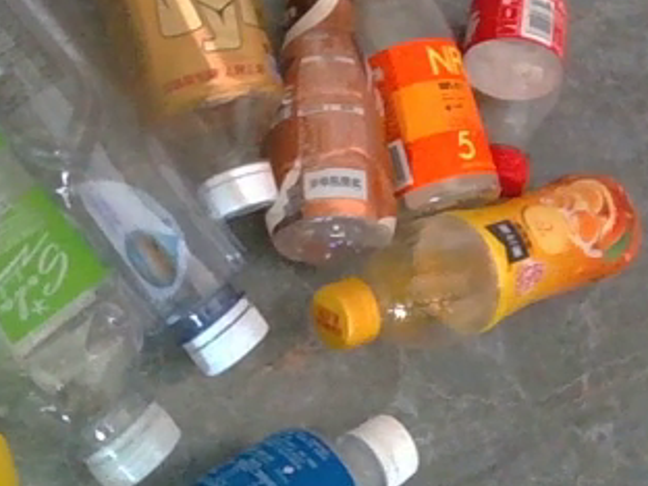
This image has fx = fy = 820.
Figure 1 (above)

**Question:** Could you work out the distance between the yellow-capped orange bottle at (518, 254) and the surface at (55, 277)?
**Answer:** 21.7 cm

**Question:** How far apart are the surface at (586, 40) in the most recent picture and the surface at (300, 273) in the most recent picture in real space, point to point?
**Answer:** 31.4 cm

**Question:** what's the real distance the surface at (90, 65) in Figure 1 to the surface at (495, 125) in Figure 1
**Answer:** 25.0 cm

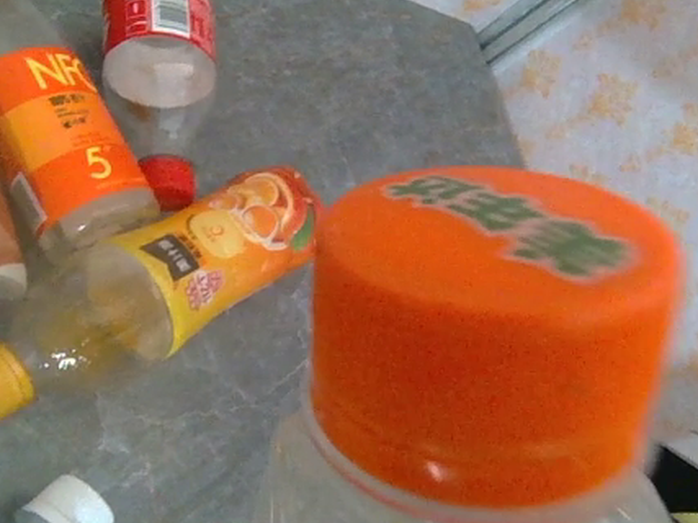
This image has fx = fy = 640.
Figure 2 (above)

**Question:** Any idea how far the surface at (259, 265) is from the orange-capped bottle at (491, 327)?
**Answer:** 26.8 cm

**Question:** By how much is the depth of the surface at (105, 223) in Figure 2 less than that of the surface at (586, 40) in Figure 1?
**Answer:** 28.9 cm

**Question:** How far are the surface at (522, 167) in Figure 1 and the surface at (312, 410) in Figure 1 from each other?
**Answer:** 17.2 cm

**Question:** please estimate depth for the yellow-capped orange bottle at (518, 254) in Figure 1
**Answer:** 40.0 cm

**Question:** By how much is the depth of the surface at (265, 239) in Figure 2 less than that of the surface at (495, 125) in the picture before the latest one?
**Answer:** 14.1 cm

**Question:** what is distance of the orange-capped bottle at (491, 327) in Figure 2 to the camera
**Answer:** 7.5 cm

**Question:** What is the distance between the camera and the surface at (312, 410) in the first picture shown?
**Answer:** 39.4 cm

